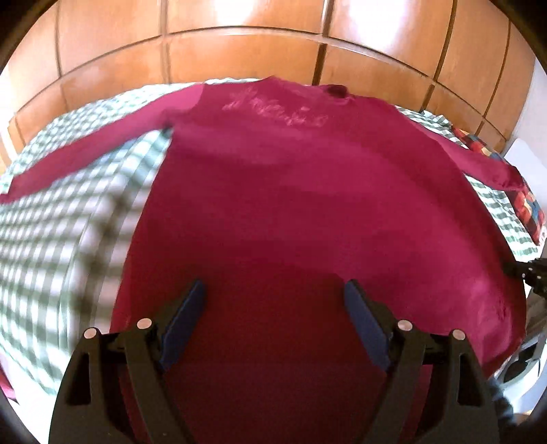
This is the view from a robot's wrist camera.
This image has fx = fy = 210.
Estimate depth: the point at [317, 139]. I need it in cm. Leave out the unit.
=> 20.3
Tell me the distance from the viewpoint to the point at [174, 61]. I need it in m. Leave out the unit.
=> 0.361
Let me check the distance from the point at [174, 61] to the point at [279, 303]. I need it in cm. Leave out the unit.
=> 59.0
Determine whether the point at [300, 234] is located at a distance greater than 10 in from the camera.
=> no
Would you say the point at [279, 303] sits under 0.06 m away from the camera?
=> no
